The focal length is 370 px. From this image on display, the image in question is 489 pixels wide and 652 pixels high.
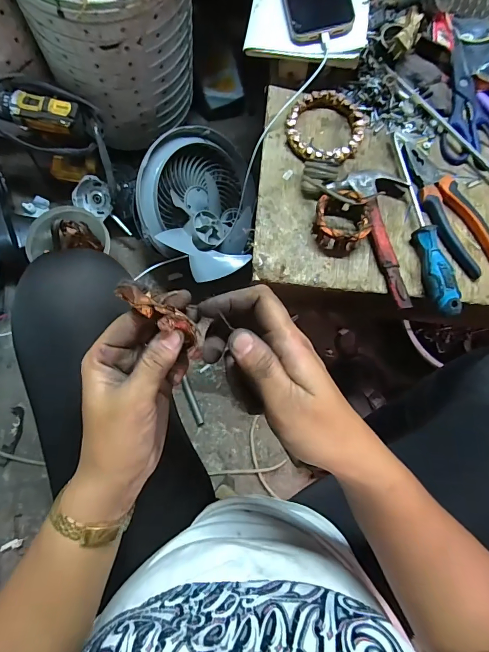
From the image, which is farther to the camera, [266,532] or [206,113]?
[206,113]

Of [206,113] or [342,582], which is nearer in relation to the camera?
[342,582]

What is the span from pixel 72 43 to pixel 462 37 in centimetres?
56.9

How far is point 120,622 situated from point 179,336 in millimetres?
180

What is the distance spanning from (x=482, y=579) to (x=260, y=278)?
0.336 metres

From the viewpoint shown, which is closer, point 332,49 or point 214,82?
point 332,49

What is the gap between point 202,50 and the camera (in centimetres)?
76.9

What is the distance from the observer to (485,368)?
381 millimetres

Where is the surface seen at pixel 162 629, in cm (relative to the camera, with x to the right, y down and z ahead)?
(-4.8, 17.6, 21.4)

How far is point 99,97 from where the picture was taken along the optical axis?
25.75 inches

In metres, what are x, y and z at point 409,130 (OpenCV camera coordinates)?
(0.220, -0.263, 0.510)

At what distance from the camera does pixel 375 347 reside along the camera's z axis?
75.5 centimetres

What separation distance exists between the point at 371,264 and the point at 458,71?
0.302 m

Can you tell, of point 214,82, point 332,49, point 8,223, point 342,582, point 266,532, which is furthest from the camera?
point 214,82

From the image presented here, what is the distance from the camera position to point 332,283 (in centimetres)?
46.4

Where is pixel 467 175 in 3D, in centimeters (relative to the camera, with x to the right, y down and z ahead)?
(29.1, -19.9, 50.5)

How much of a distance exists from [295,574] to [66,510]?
19.3 cm

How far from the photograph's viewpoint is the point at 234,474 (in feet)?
2.383

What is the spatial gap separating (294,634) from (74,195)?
2.560ft

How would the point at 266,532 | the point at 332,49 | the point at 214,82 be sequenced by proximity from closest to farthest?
the point at 266,532 < the point at 332,49 < the point at 214,82

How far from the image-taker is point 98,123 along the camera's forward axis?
25.41 inches

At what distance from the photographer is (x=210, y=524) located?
1.196 ft

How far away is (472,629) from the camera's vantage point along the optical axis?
26.0 centimetres
